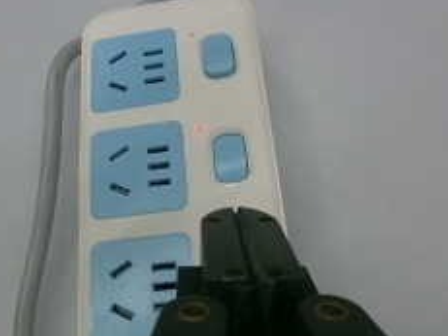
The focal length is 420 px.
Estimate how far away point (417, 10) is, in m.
0.190
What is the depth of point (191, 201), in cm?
14.3
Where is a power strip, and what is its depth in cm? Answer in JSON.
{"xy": [177, 156], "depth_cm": 14.8}
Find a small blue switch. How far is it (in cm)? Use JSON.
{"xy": [218, 43], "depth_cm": 16.0}
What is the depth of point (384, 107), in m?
0.177
